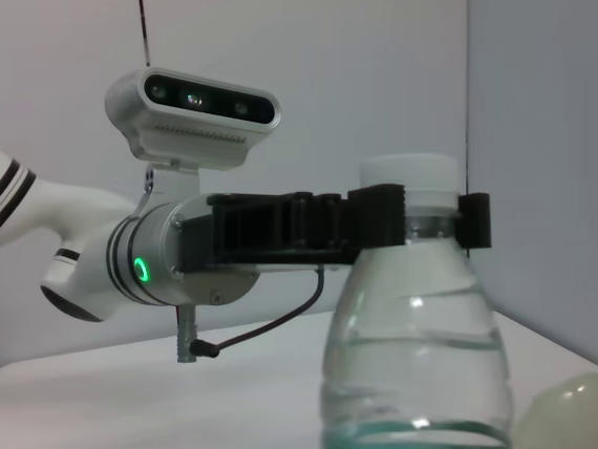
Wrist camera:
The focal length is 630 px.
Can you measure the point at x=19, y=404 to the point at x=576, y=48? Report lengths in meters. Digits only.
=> 0.655
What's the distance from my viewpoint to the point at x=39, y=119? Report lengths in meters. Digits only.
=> 0.708
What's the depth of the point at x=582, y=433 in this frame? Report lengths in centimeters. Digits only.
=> 45.9
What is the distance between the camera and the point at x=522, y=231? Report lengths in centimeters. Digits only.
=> 75.6
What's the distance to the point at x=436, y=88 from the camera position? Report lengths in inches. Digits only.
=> 32.8
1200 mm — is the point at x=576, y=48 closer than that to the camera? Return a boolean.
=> true
